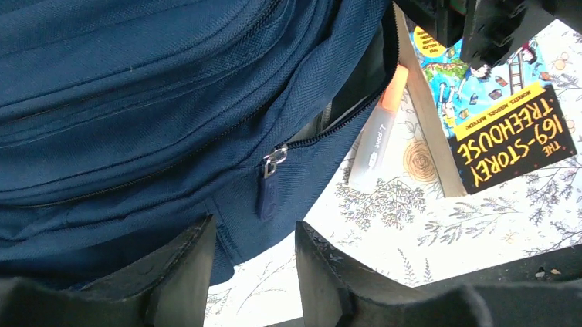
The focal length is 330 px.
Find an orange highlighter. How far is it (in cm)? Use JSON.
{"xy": [376, 133], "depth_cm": 28.7}
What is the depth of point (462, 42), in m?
0.121
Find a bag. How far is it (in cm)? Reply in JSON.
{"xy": [121, 108], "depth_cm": 13.8}
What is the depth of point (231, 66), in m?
0.131
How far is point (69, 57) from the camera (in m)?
0.131
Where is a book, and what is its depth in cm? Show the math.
Location: (489, 114)
Opposite edges: (414, 106), (545, 62)
Size in the image = sqrt((545 - 414)**2 + (106 - 62)**2) = 138 px
Physical size ~ 13.1 cm
Distance from the camera = focal length * physical size / size in the image = 330 * 13.1 / 138 = 31.3 cm
